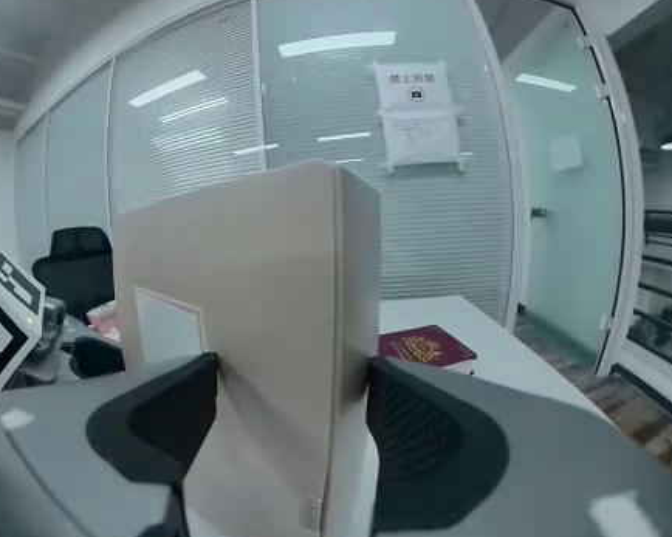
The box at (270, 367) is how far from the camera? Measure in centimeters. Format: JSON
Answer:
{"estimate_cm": 8.0}
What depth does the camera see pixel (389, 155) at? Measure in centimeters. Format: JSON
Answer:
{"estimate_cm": 88.7}
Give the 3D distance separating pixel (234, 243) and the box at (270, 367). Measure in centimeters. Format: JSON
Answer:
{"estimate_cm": 4.7}
